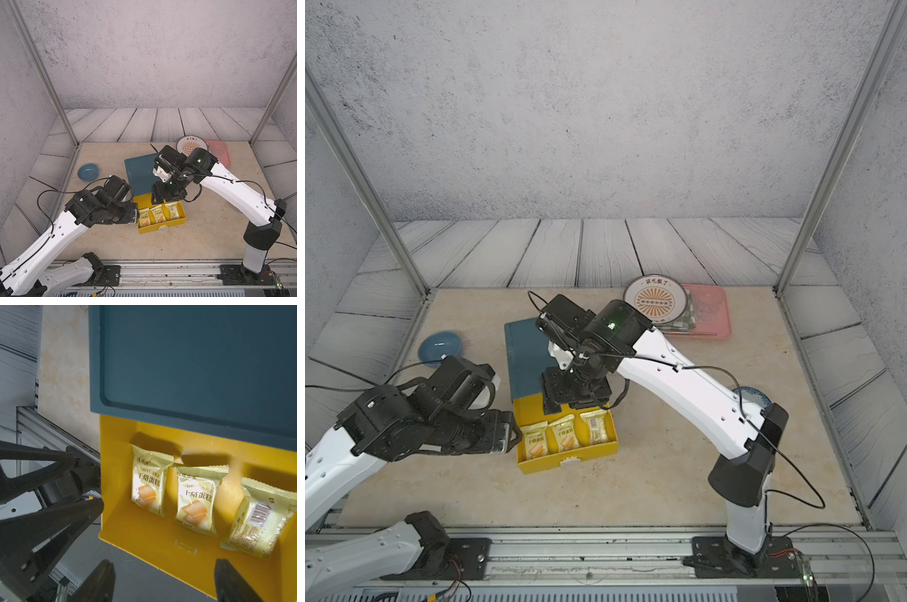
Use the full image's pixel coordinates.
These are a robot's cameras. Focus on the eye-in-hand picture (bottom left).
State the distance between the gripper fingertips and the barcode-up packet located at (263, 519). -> 11.1 centimetres
